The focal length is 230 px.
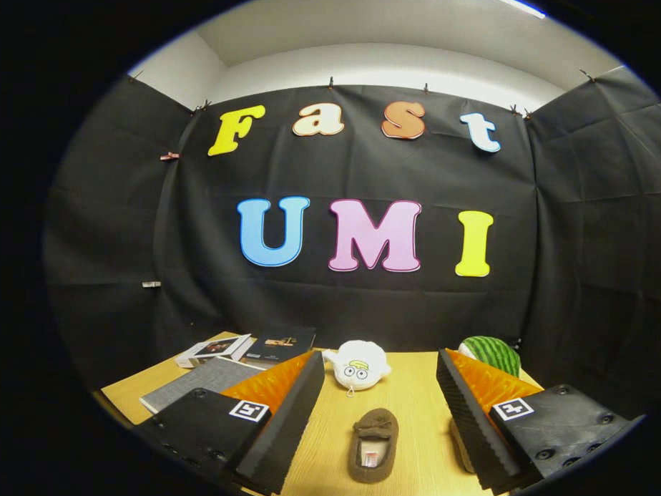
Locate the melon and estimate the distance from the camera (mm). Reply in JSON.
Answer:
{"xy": [492, 354], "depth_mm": 428}

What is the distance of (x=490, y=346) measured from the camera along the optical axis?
1.501 feet

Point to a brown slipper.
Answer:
(373, 444)

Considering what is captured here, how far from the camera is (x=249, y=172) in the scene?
3.280 feet

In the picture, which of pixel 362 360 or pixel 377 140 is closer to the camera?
pixel 362 360

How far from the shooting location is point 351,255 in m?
0.92

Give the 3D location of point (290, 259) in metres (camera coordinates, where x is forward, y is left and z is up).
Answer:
(0.960, 0.166, -0.052)

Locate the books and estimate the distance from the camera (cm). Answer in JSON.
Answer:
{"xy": [242, 344], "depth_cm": 62.2}

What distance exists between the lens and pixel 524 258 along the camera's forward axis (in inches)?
32.21

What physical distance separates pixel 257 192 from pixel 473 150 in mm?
1013

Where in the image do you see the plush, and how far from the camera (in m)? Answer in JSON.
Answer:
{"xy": [358, 366], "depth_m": 0.535}

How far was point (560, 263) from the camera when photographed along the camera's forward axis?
659mm

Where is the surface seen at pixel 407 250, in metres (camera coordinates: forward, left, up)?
(0.893, -0.302, -0.009)

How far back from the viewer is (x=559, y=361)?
0.53 meters

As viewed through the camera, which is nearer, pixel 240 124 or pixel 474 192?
pixel 474 192

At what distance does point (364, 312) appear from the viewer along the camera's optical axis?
0.91 m

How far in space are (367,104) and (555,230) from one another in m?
1.14

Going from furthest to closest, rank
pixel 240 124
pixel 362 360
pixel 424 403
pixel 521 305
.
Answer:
pixel 240 124 → pixel 521 305 → pixel 362 360 → pixel 424 403

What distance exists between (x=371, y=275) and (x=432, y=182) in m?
0.52

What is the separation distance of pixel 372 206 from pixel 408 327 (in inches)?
23.29

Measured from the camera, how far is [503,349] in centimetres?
42.8
